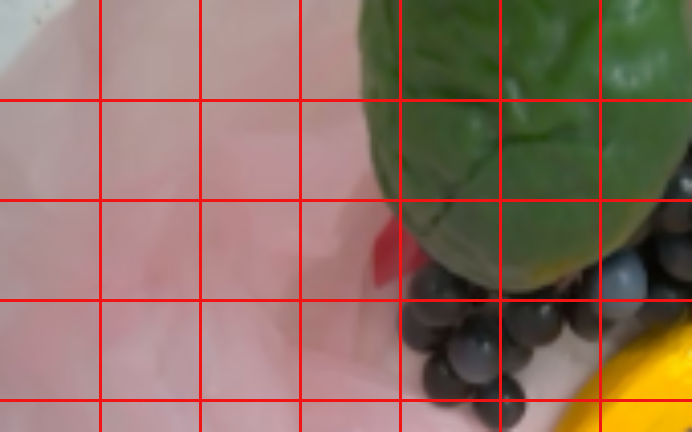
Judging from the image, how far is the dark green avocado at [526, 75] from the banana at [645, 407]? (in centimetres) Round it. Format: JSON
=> {"answer_cm": 12}
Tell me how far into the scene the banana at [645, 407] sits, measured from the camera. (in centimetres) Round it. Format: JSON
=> {"answer_cm": 14}
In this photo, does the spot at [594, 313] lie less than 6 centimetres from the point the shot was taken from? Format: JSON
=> {"answer": false}
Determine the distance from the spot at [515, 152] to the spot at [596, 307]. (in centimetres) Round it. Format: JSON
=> {"answer_cm": 8}
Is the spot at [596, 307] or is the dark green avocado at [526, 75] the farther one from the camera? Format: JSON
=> {"answer": "spot at [596, 307]"}
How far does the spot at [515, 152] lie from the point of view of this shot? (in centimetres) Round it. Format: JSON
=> {"answer_cm": 7}
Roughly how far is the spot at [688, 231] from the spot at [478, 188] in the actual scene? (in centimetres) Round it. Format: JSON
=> {"answer_cm": 9}
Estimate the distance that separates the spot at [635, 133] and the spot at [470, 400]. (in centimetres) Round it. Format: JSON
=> {"answer_cm": 14}
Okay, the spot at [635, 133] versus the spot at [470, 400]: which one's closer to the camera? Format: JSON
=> {"answer": "spot at [635, 133]"}
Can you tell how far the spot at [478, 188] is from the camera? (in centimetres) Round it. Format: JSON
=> {"answer_cm": 8}
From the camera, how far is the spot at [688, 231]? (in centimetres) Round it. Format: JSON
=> {"answer_cm": 13}
